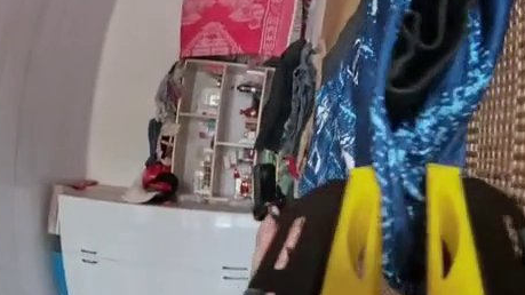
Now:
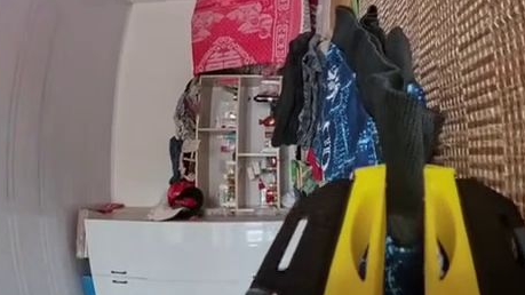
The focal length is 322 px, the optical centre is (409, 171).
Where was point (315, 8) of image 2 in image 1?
[308, 3]
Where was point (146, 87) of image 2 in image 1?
[131, 65]
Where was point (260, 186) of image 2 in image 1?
[235, 176]
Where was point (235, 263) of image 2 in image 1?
[205, 251]
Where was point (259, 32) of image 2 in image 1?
[249, 22]
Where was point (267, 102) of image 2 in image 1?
[249, 92]
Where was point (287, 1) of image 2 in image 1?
out of view
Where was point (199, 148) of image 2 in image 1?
[178, 132]
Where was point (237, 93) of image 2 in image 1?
[221, 80]
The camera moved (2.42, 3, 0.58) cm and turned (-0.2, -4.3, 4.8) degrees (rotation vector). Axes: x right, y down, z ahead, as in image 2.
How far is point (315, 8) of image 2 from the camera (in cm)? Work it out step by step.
Same point in image 1: (308, 3)
Lens distortion: too large to triangulate
Depth ≈ 293.2 cm
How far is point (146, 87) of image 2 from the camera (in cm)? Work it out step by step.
Same point in image 1: (131, 65)
Lens distortion: too large to triangulate
Depth ≈ 297.6 cm
